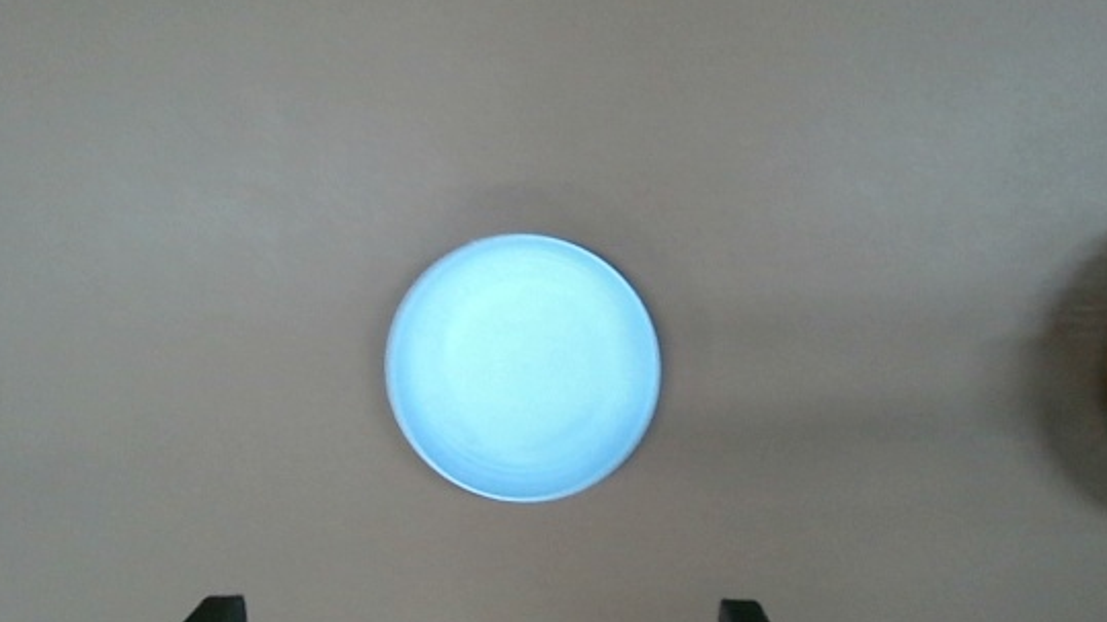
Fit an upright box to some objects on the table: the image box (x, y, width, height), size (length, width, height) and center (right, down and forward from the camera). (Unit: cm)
light blue plate: [386, 234, 275, 269]; [19.8, 19.6, 2.0]; [-2.3, 4.4, 60.3] cm

